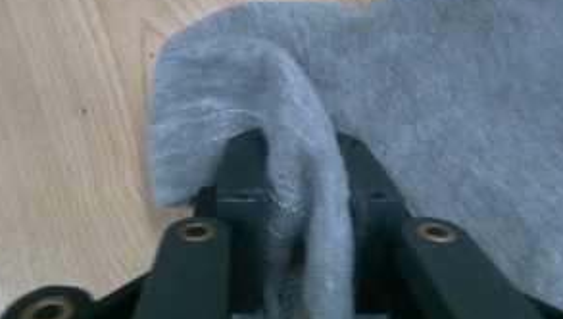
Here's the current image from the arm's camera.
Prompt: Depth-wise, the spot at (508, 49) or the grey hem near (233, 87): which comes first?
Response: Weighing the spot at (508, 49) against the grey hem near (233, 87) for camera distance, the nearer is the grey hem near (233, 87).

Prompt: Does the spot at (52, 273) fall at a range of less than 5 centimetres from the camera?
Response: No

Prompt: Tell me the distance from the viewpoint to the spot at (160, 158). I need it in cm.
Response: The distance between the lens and the spot at (160, 158) is 9.9 centimetres.

Prompt: Estimate the camera's range to the spot at (164, 93). I need it in cm.
Response: The spot at (164, 93) appears at a camera distance of 10.6 centimetres.

Prompt: From where this photo was taken, how far away is the spot at (373, 6), in cm?
Response: Judging by eye, the spot at (373, 6) is 13.7 centimetres from the camera.

